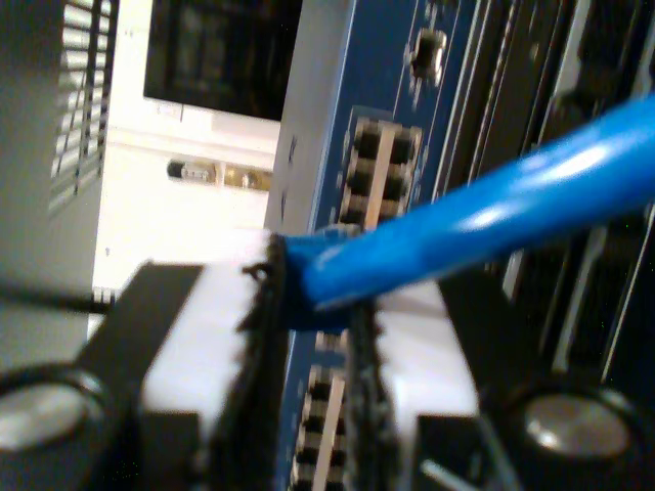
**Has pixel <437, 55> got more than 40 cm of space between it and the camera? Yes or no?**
No.

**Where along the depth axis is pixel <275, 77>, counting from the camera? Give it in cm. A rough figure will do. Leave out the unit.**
266

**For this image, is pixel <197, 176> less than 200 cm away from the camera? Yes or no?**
No.

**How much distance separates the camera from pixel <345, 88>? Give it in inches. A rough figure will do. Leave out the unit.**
9

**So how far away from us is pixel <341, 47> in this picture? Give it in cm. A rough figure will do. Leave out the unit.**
23

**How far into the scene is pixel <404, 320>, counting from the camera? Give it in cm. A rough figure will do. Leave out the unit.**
8

